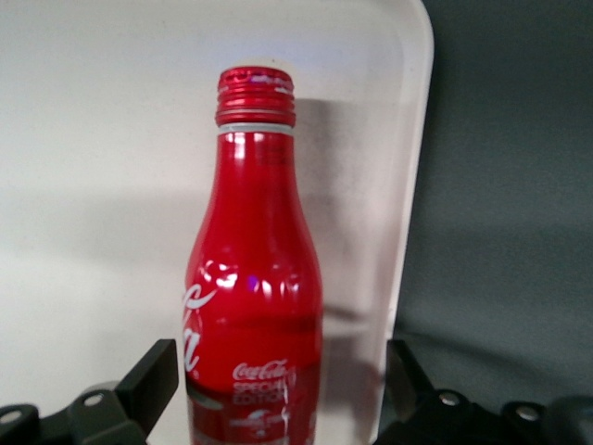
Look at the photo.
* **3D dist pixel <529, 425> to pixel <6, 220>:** 241 millimeters.
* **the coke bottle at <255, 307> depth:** 112 millimeters.
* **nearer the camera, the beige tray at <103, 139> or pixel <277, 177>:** Pixel <277, 177>.
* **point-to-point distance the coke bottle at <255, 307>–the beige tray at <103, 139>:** 125 millimeters.
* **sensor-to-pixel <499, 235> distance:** 153 millimeters.
